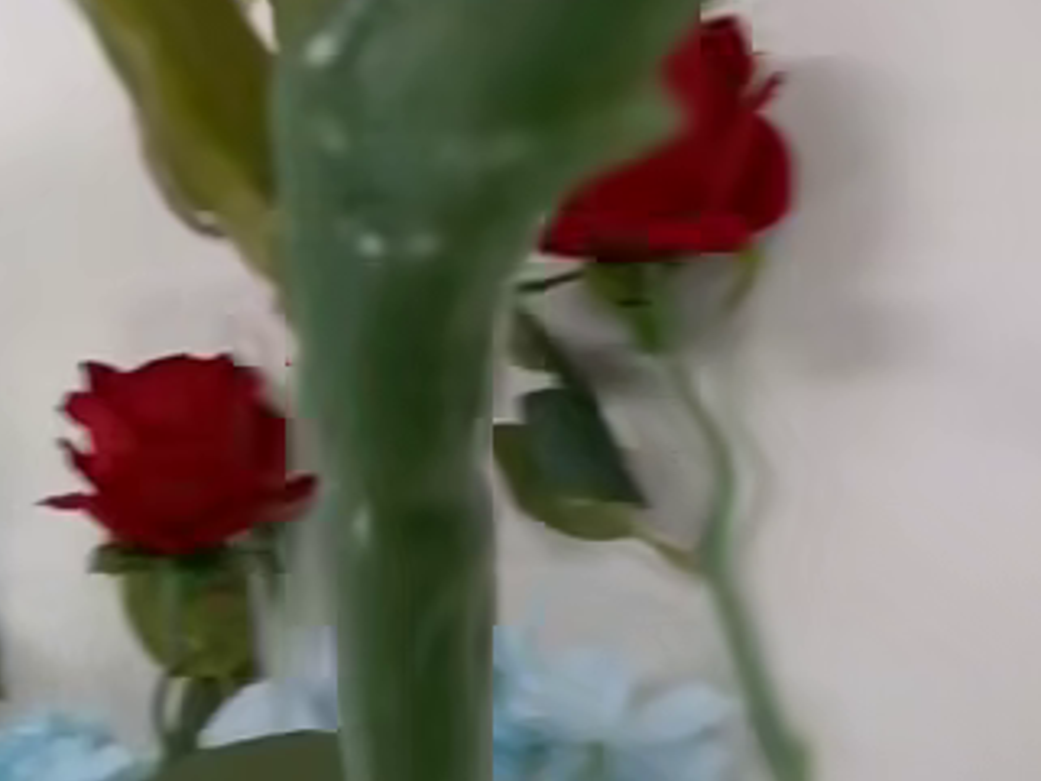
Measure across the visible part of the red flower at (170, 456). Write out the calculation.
True size ≈ 7.0 cm
Edge pixels: (69, 456), (287, 456)
Apparent size = 287 - 69 = 218 px
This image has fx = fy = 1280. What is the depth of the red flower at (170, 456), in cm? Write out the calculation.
Depth = focal length * true size / apparent size = 1280 * 7.0 / 218 = 41.1 cm
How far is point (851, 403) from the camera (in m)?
0.33
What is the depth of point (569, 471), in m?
0.34
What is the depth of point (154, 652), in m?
0.44
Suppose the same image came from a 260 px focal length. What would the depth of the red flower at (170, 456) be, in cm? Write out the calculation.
Depth = focal length * true size / apparent size = 260 * 7.0 / 218 = 8.3 cm
